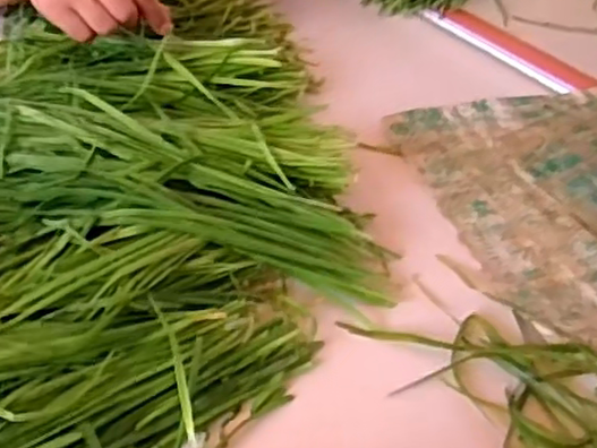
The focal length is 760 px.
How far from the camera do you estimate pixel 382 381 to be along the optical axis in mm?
461

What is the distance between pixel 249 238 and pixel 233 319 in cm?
6.0

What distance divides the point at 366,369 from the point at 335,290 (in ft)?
0.18

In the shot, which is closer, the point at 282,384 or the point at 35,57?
the point at 282,384

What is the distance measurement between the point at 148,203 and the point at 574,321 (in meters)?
0.29

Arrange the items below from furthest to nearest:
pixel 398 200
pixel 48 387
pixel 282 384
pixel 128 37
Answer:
1. pixel 128 37
2. pixel 398 200
3. pixel 282 384
4. pixel 48 387

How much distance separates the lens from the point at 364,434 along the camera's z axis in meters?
0.44

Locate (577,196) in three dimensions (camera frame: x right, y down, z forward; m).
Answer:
(0.215, -0.022, 0.600)

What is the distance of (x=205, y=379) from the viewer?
42.9 cm

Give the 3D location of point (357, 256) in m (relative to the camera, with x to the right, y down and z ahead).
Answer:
(0.040, 0.022, 0.520)

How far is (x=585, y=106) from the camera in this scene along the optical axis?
2.240ft

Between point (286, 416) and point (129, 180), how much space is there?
178 mm

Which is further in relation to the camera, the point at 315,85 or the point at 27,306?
the point at 315,85

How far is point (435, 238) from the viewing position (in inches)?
21.93

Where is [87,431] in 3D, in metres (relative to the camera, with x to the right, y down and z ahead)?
(-0.109, 0.107, 0.390)

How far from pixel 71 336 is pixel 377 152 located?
0.29 metres

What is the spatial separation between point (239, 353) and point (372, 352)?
84 millimetres

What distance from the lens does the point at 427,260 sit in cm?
54.2

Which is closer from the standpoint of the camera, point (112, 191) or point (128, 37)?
point (112, 191)

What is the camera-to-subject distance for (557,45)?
0.78m

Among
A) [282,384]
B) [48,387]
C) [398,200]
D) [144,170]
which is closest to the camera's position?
[48,387]

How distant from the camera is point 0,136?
1.671ft

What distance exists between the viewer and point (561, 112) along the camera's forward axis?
67.4 cm
